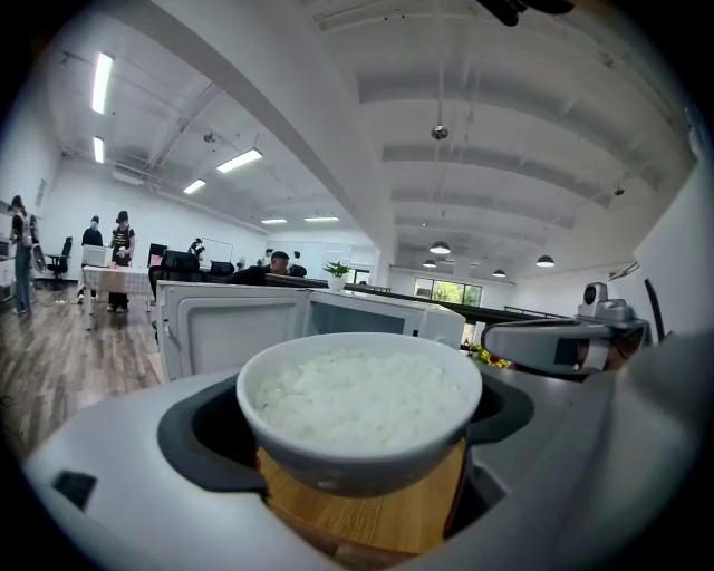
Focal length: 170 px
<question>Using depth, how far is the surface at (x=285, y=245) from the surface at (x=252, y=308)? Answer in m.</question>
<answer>6.04 meters.</answer>
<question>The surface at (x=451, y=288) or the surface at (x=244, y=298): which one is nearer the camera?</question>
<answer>The surface at (x=244, y=298).</answer>
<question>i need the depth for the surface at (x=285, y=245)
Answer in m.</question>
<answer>5.69 meters.</answer>
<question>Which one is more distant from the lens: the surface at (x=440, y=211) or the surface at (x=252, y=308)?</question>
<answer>The surface at (x=440, y=211).</answer>
